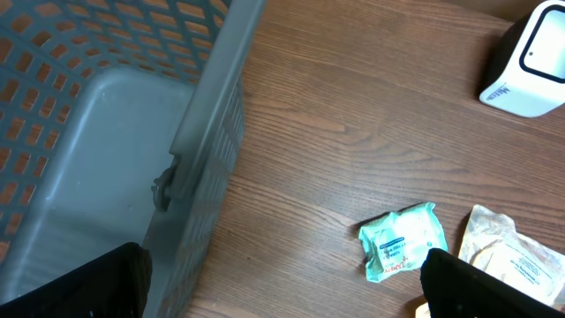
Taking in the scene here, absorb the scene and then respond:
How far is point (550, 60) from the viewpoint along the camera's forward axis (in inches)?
14.06

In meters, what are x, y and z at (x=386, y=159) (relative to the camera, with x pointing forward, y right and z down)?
(0.409, 0.147, -0.001)

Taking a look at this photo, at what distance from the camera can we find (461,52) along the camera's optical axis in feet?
1.432

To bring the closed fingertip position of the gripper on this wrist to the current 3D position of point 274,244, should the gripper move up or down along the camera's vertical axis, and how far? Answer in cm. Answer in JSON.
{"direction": "down", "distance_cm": 8.1}

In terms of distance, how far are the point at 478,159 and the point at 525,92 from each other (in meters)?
0.102

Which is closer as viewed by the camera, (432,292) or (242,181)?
(432,292)

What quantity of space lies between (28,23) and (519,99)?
1.962 ft

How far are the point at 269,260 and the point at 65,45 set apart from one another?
36.3cm

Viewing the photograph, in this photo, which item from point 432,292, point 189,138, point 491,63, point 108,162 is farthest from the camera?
point 491,63

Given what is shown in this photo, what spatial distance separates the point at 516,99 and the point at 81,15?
1.781 ft

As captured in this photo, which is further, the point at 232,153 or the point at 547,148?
the point at 547,148

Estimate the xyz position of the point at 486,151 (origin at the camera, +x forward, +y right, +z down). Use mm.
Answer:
(410, 293, -12)

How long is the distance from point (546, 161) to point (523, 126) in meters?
0.058

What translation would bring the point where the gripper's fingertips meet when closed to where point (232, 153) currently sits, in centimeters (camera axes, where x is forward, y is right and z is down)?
(25.9, -6.1, -4.2)

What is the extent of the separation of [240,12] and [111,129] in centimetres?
30.9

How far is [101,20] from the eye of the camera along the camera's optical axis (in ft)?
0.984

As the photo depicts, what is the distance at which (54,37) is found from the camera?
320 mm

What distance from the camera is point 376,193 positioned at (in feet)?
1.313

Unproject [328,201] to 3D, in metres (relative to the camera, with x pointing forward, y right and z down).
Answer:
(0.399, 0.063, 0.058)

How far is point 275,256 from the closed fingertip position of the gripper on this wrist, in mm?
307

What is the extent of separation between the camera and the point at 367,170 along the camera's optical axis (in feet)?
1.332

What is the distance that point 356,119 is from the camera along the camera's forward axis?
16.50 inches

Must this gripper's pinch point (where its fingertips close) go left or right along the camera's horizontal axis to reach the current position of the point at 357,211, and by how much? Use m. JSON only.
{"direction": "right", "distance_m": 0.103}

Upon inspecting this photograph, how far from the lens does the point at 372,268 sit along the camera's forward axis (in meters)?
0.357

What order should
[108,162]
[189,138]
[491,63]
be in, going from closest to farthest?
[189,138], [108,162], [491,63]

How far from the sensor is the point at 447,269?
8.2 centimetres

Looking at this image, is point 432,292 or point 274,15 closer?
point 432,292
